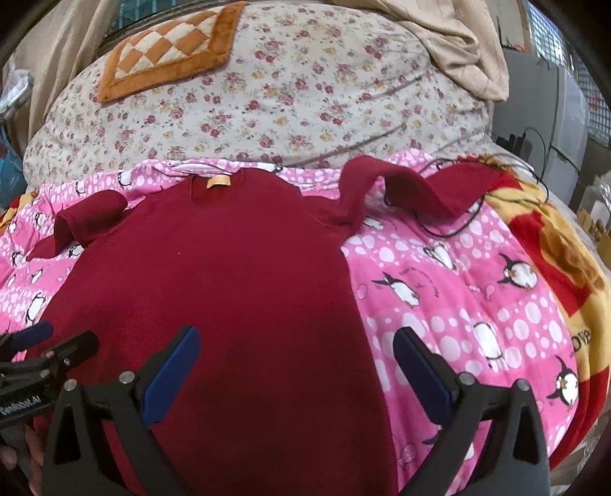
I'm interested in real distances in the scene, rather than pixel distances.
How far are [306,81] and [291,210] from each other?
335mm

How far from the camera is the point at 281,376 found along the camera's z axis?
14.0 cm

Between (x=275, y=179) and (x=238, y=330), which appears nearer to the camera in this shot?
(x=238, y=330)

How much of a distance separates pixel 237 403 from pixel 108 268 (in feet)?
0.738

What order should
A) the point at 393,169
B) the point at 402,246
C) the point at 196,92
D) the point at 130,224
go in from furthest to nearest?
the point at 196,92 > the point at 130,224 > the point at 402,246 > the point at 393,169

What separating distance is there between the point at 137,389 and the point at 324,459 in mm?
109

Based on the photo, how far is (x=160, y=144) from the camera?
1.341 feet

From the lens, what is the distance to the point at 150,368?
2.66 inches

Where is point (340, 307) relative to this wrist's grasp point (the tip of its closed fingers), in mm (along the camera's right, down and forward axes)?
(34, 0, 49)

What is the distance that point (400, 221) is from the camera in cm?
31.9

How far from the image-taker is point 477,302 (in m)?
0.188

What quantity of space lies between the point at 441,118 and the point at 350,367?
0.590 meters

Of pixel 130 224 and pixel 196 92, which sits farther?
pixel 196 92

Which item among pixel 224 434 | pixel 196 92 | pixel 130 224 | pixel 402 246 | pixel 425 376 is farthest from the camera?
pixel 196 92

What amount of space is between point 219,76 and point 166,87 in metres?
0.137

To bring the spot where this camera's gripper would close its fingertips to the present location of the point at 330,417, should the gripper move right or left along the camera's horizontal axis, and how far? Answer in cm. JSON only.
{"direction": "right", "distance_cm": 2.0}

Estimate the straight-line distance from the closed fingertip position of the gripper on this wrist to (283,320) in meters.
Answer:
0.045

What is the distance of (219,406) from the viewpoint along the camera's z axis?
12.3 cm

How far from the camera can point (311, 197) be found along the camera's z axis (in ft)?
1.190

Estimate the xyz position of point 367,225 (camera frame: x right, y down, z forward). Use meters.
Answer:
(0.097, -0.047, 0.301)

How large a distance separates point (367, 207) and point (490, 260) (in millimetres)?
205

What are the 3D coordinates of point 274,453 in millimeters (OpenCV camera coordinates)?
(-12, 113, 102)

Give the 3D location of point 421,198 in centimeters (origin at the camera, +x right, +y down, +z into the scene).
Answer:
(15.5, -7.7, 25.0)

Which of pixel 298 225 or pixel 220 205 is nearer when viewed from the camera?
pixel 298 225

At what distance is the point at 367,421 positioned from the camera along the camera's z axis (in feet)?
0.376

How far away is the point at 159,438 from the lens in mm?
101

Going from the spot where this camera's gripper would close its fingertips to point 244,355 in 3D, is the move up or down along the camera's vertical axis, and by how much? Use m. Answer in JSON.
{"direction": "down", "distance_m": 0.029}
